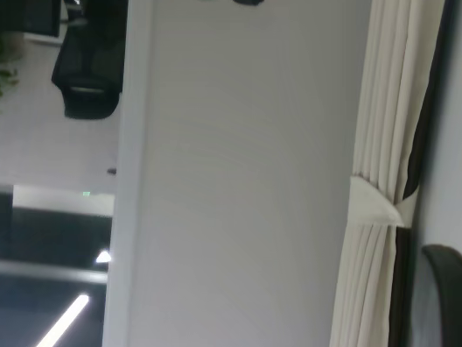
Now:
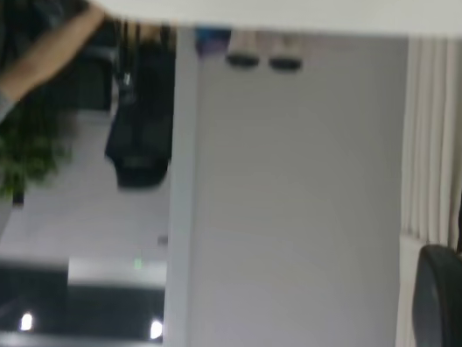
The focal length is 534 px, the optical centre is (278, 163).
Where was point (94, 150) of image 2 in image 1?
[42, 73]
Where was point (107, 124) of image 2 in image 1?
[56, 47]
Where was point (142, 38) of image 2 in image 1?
out of view
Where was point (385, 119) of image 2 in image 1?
[344, 62]
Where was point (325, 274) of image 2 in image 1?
[275, 213]
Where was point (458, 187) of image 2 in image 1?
[410, 134]
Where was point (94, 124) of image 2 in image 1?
[42, 45]
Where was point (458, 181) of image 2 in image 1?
[410, 128]
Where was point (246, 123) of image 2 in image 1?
[202, 57]
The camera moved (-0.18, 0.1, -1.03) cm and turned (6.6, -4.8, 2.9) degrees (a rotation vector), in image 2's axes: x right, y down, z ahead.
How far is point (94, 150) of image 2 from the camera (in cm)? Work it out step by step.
Same point in image 1: (42, 73)
Lens distortion: small
Without the rotation = (42, 73) rotated by (-6.6, 4.8, -2.9) degrees = (93, 148)
Shift in y = 148 - 150 = -2 px, too small to triangulate
Estimated depth ~ 435.4 cm
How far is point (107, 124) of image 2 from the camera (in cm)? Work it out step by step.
Same point in image 1: (56, 47)
Lens distortion: small
Without the rotation = (56, 47) rotated by (-6.6, 4.8, -2.9) degrees = (106, 122)
Shift in y = 122 - 124 = -2 px, too small to triangulate
Estimated depth ~ 432.3 cm
